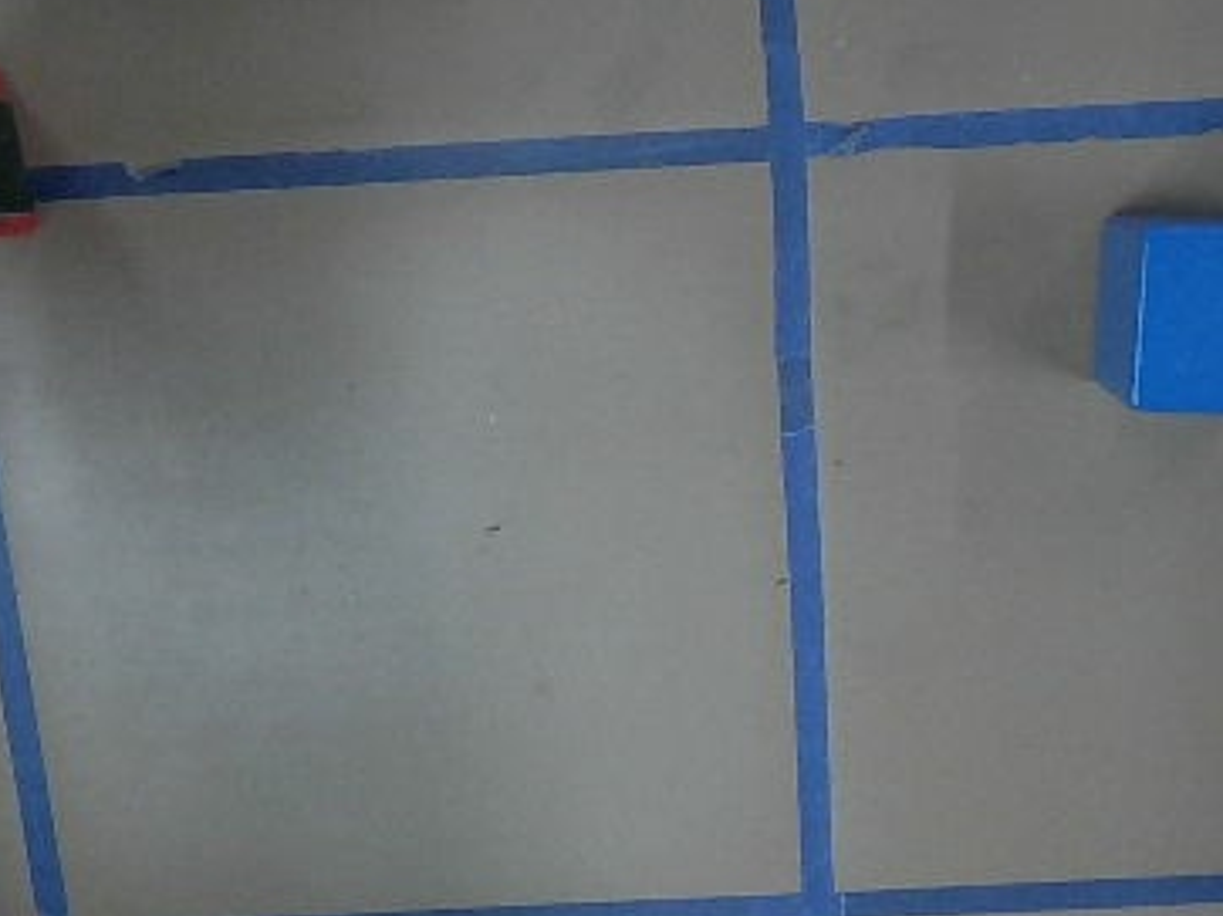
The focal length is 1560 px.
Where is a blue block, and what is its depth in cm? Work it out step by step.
Location: (1211, 302)
Edges: (1205, 411), (1219, 222)
Span in pixels = sqrt((1219 - 1205)^2 + (411 - 222)^2) = 190 px
Real span: about 4.9 cm
Depth = focal length * real span / span in pixels = 1560 * 4.9 / 190 = 40.2 cm
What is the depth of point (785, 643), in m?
0.482
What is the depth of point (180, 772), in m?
0.491
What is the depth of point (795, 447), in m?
0.468
